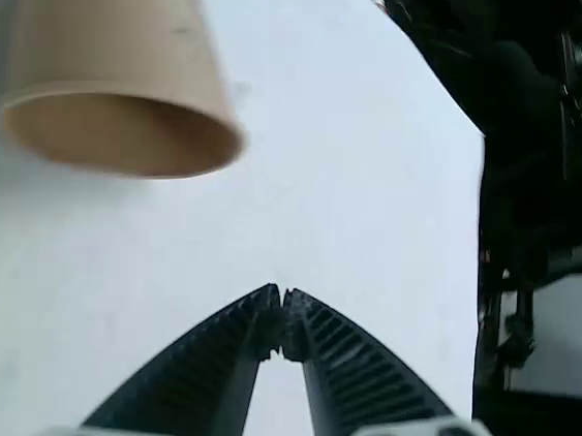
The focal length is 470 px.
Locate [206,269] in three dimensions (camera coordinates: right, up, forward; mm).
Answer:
(-38, -23, 210)

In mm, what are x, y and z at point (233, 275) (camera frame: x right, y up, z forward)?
(-27, -27, 220)

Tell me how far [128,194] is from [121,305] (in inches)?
1.71

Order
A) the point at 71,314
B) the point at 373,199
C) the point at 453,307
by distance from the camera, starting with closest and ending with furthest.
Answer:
the point at 71,314
the point at 373,199
the point at 453,307

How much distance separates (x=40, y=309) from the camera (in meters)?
0.160

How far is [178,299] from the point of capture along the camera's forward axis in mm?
198

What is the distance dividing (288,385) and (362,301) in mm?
78

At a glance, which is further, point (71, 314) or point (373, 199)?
point (373, 199)

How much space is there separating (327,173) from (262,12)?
0.095 metres

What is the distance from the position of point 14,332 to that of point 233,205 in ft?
0.343

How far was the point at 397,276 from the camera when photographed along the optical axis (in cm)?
32.2

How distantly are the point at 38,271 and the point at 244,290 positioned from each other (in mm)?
91

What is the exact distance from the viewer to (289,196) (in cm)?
25.5

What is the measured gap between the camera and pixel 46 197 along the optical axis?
16.7cm

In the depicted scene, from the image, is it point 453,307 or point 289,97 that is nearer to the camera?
point 289,97

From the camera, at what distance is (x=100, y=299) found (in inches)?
6.88

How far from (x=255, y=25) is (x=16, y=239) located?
163 millimetres

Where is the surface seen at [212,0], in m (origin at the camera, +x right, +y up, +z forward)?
(-0.039, 0.107, 0.234)

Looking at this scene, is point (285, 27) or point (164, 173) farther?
point (285, 27)

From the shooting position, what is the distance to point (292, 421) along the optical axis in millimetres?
235

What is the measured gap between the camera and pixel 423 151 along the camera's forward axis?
14.60 inches

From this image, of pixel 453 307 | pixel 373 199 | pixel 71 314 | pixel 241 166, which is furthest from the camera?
pixel 453 307

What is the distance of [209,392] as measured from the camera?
91 millimetres
